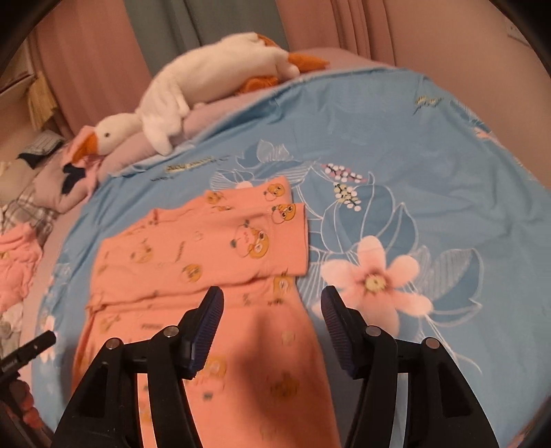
The real-world distance between the point at <175, 347> and the point at <253, 240> is approximately 17.0 cm.
The point at <210, 252> and the point at <273, 336> sit about 12.3 cm from each other.
The point at <253, 240> is at a depth of 23.2 cm.
Looking through the camera, the point at <224, 262> is about 22.7 cm away.
Relative to the camera, the point at <183, 190> sits at a depth of 35.3 cm.
From the viewpoint of this photo, the point at <388, 134> is 31.6 cm away.
